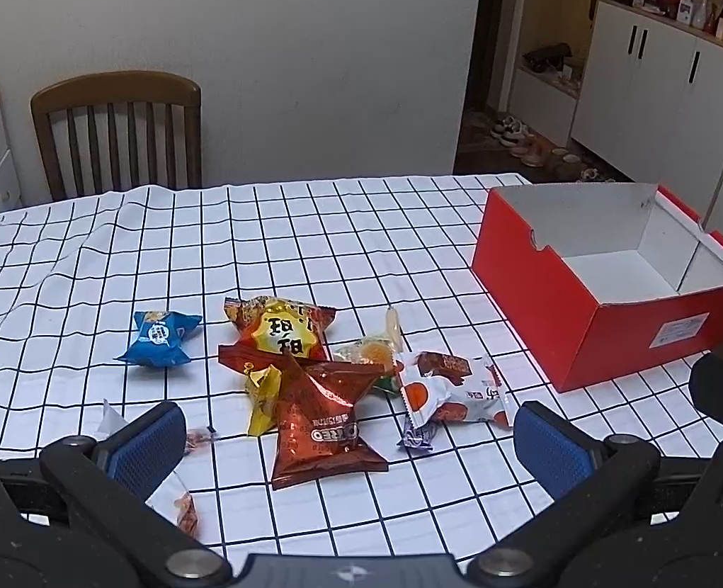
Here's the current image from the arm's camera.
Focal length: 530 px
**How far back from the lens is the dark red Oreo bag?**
0.37m.

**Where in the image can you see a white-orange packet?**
(445, 393)

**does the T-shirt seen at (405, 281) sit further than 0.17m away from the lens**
Not in view.

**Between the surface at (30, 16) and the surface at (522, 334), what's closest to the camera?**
The surface at (522, 334).

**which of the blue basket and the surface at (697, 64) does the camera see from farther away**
Not visible.

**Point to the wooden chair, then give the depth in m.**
(117, 131), 1.18m

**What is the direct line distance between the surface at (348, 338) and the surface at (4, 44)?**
1.14m.

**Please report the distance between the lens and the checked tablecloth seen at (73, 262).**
0.55m.

